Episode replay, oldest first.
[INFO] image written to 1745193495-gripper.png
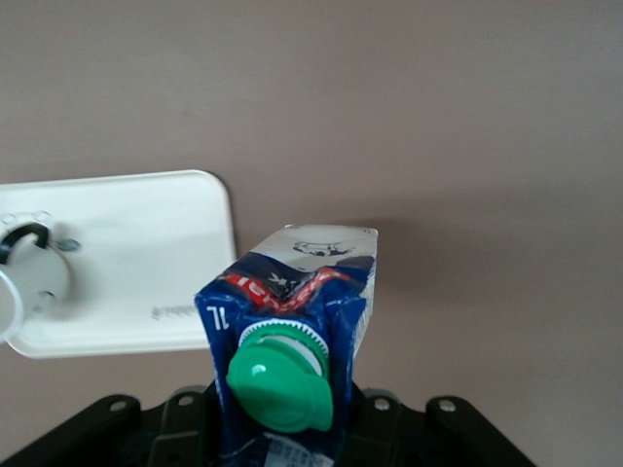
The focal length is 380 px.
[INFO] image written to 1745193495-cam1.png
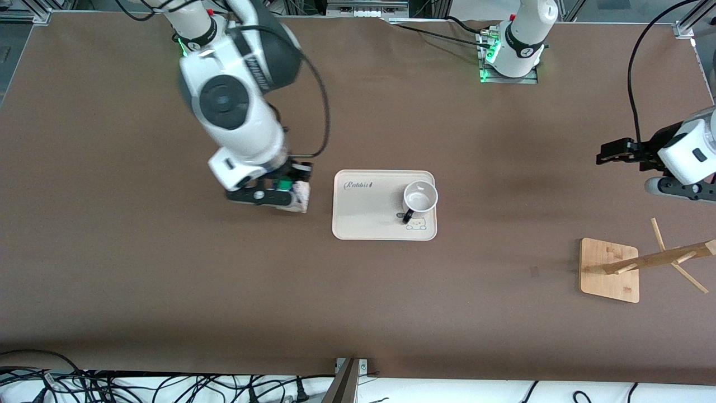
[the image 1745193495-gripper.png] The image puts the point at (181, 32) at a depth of 40 centimetres.
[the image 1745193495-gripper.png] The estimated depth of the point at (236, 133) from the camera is 42 centimetres.
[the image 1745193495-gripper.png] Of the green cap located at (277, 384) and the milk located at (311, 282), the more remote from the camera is the milk.
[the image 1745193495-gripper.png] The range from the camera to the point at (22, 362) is 50 centimetres.
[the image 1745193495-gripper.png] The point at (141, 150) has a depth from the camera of 43 centimetres.
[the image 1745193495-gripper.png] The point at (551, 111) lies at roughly 41 centimetres from the camera.
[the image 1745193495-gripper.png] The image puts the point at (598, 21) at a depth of 38 centimetres.
